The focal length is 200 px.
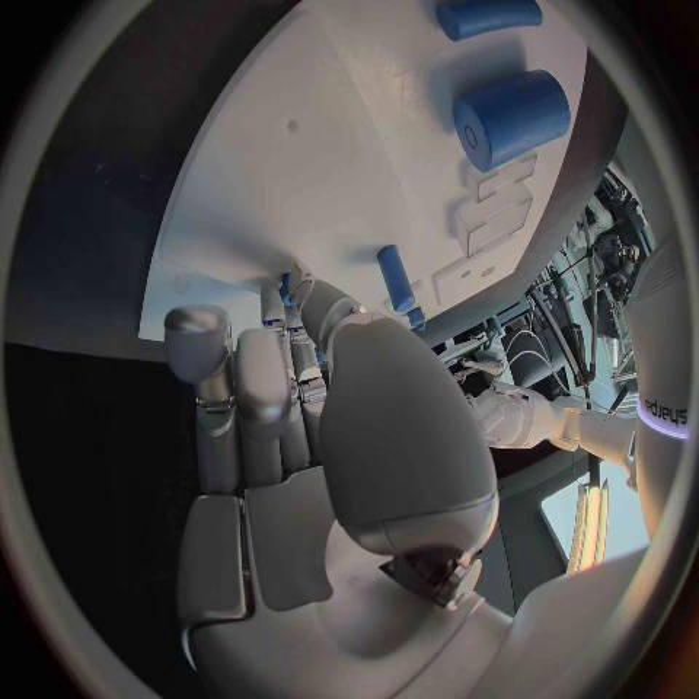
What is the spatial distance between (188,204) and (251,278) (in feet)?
0.21

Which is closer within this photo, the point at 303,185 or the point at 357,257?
the point at 303,185

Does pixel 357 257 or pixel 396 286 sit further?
pixel 357 257

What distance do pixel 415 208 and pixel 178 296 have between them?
18.1cm

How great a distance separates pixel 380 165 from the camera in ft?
0.29

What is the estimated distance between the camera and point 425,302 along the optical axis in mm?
266

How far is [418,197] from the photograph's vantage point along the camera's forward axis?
0.369ft

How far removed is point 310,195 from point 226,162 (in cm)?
4.6

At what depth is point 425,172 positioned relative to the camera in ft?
0.32

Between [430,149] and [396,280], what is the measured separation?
0.07 m

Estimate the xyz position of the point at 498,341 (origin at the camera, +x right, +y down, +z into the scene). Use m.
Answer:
(1.175, -0.044, 1.226)

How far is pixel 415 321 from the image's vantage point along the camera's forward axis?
25.9 cm

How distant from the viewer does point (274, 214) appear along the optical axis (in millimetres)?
96

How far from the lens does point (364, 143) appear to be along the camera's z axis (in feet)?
0.25

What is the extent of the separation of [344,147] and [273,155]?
34mm

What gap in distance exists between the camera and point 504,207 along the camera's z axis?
0.11 metres

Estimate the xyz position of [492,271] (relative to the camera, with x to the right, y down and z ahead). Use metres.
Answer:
(0.224, -0.094, 0.239)

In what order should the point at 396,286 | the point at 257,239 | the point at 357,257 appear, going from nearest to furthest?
the point at 257,239 → the point at 396,286 → the point at 357,257

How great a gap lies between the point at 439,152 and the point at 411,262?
97 millimetres

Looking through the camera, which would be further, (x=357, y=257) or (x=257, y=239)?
(x=357, y=257)

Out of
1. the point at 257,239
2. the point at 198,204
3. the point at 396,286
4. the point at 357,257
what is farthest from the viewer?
the point at 357,257

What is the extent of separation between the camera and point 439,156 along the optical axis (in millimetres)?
87

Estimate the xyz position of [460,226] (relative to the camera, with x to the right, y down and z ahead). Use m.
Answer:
(0.096, -0.081, 0.134)
